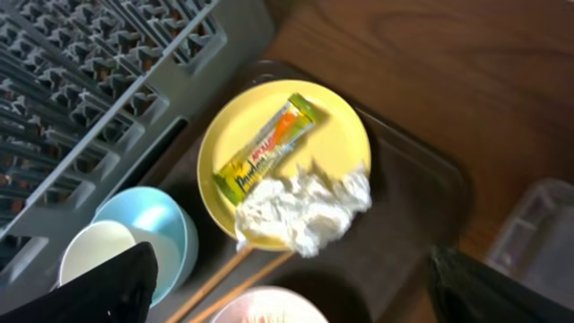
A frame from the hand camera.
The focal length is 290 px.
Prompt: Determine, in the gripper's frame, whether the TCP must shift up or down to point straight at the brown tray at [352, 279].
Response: down

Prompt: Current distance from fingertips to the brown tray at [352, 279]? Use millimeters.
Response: 206 millimeters

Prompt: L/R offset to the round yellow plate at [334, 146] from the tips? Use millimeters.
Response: 51 millimeters right

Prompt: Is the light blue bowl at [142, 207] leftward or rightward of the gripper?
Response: left

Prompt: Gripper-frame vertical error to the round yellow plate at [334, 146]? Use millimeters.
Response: 44 millimeters down

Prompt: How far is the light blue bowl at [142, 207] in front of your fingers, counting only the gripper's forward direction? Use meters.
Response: 0.197 meters

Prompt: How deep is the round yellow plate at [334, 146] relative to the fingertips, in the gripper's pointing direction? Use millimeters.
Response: 214 millimeters

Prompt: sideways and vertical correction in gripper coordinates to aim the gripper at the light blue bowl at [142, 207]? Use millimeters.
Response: 159 millimeters left and 110 millimeters down

